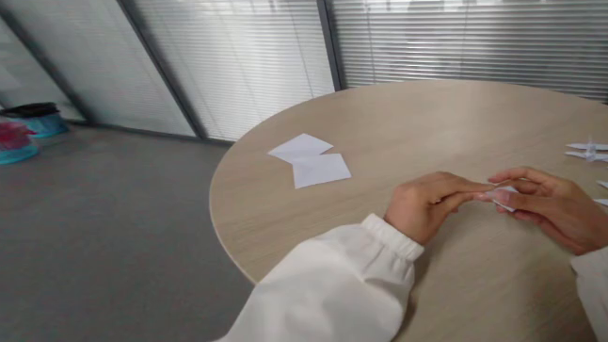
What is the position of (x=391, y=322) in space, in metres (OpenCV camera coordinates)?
(0.073, 0.159, 0.266)

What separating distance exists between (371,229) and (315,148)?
315 millimetres

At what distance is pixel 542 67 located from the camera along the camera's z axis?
1.423m

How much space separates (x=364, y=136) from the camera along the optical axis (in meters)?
0.589

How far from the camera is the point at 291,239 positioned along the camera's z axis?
0.415 meters

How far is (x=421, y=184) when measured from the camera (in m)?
0.268

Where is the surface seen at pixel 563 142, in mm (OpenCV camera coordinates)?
(453, -55, 431)

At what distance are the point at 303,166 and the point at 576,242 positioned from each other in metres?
0.395

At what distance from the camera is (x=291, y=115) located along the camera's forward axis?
711mm

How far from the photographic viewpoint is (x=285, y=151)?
0.586 meters

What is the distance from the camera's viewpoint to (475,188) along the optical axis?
10.76 inches

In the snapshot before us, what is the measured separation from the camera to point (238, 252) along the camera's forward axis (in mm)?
418

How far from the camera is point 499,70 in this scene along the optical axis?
4.694 feet

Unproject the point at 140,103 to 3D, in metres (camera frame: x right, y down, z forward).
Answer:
(-1.054, -0.626, 2.349)
